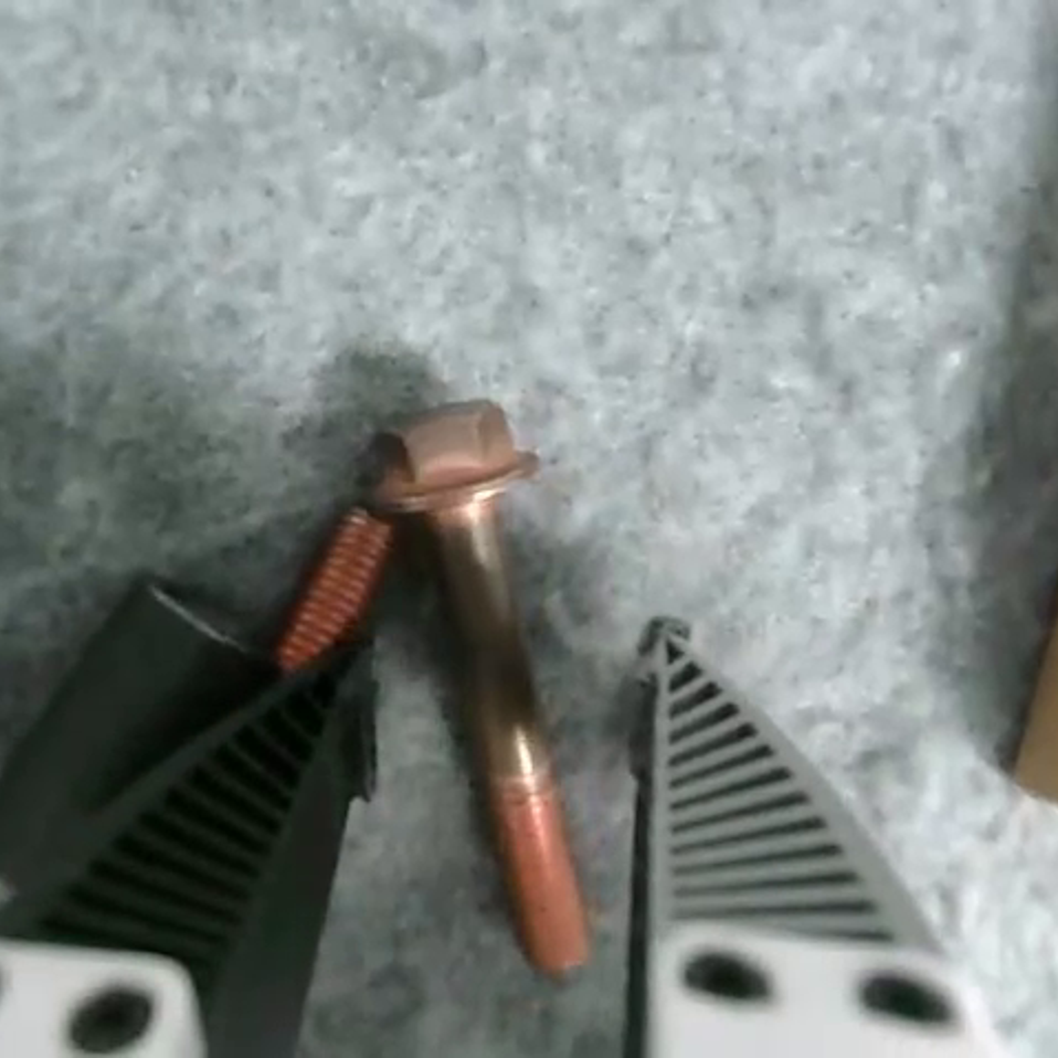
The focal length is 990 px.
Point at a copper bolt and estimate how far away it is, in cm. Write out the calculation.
Position in the image: (341, 588)
Edges: (300, 668), (375, 518)
Size in pixels = sqrt((375 - 300)**2 + (668 - 518)**2) = 168 px
Actual size ~ 2.0 cm
Depth = focal length * actual size / size in pixels = 990 * 2.0 / 168 = 11.8 cm
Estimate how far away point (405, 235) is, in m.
0.121
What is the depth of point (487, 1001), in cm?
13.0
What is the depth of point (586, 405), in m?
0.129
